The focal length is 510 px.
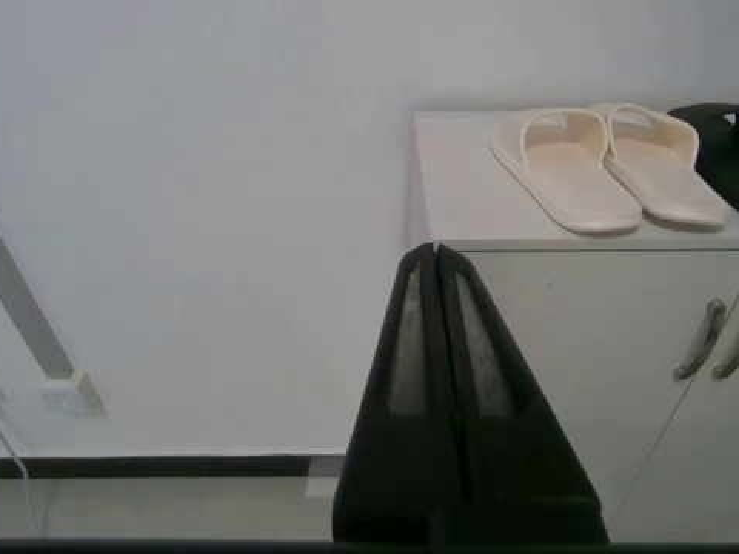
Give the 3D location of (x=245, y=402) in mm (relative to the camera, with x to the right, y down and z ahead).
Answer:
(-178, 181, 726)

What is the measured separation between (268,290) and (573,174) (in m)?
0.38

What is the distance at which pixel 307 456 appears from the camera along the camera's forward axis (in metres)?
0.80

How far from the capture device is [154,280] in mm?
595

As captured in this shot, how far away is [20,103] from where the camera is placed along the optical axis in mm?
478

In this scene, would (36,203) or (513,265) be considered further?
(36,203)

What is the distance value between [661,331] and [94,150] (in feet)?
1.73

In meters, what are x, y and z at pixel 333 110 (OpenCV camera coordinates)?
(-0.035, -0.159, 0.482)

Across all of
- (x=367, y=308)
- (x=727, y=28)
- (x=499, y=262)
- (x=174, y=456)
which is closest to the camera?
(x=499, y=262)

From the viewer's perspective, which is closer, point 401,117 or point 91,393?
point 401,117

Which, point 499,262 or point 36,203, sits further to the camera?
point 36,203

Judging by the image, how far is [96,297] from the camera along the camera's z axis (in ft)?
2.00

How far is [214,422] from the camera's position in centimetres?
75.1

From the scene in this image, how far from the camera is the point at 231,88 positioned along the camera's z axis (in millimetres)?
470

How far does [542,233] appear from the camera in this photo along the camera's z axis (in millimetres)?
296

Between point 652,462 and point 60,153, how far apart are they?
636mm

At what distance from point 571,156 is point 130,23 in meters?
0.38

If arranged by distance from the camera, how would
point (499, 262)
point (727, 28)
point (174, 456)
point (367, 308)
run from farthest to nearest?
point (174, 456), point (367, 308), point (727, 28), point (499, 262)

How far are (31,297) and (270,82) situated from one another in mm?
398

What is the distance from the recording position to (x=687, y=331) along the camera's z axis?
34.1 centimetres

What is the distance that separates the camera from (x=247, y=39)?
1.465 feet

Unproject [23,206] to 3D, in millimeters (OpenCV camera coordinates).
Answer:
(-363, -73, 540)

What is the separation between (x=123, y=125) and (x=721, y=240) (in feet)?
1.66
